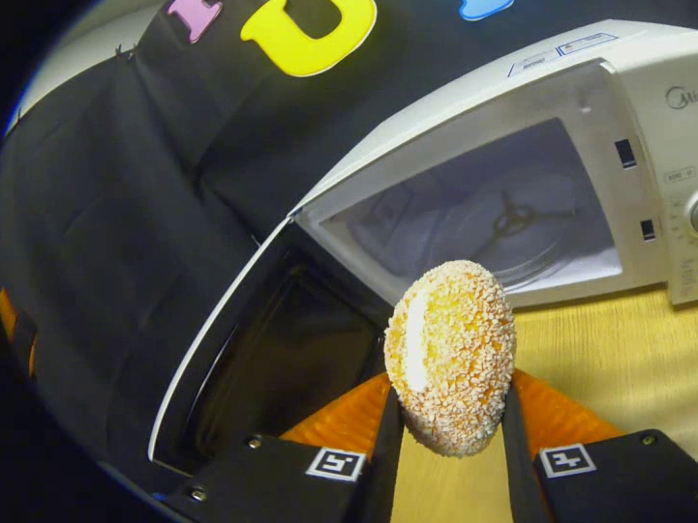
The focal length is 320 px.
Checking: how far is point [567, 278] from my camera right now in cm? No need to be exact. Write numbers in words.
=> twenty-three centimetres
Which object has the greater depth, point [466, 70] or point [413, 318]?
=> point [466, 70]
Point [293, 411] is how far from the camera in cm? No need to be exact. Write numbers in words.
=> twenty-five centimetres
